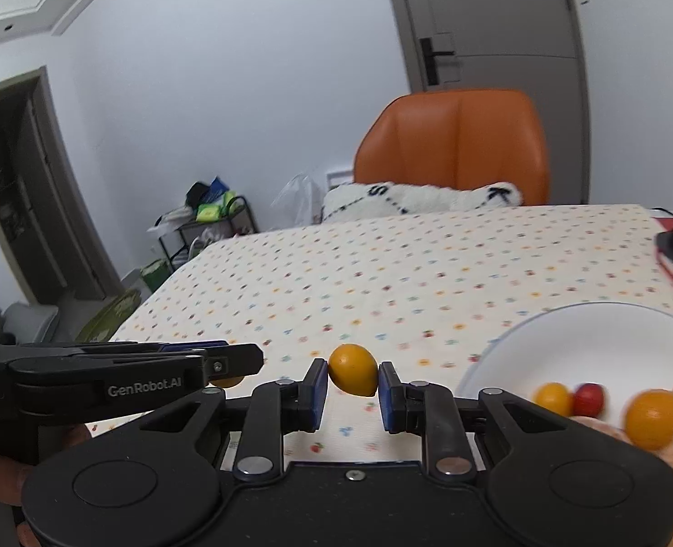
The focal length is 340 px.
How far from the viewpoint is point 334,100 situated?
1526 mm

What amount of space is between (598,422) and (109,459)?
0.203 meters

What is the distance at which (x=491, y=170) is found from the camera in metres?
0.646

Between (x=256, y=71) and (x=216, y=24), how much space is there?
40.0cm

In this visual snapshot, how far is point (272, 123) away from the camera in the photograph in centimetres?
165.7

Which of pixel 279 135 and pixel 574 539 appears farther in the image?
pixel 279 135

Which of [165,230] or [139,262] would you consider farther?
[139,262]

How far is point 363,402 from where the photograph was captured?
21.7 centimetres

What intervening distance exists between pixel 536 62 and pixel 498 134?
3.458ft

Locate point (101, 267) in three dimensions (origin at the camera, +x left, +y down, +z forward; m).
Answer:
(1.946, -0.069, 2.319)

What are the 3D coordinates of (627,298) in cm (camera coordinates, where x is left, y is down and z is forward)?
(-25.7, 2.0, 21.8)

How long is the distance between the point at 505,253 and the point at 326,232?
0.832 feet

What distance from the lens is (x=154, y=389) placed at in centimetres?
10.6

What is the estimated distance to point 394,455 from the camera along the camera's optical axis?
176 millimetres

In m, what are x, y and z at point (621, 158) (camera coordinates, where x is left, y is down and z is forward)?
(-1.157, -0.494, 0.966)

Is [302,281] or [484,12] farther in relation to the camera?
[484,12]

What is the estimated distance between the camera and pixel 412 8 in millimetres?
1173

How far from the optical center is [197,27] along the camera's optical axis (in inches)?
55.89

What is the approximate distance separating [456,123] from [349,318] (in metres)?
0.610

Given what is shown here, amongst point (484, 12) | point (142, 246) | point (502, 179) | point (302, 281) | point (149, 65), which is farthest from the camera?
point (142, 246)

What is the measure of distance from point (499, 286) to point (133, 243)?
9.024ft

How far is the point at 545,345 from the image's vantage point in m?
0.179

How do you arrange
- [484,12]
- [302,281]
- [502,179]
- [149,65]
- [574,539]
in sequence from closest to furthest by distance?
[574,539] → [302,281] → [502,179] → [484,12] → [149,65]
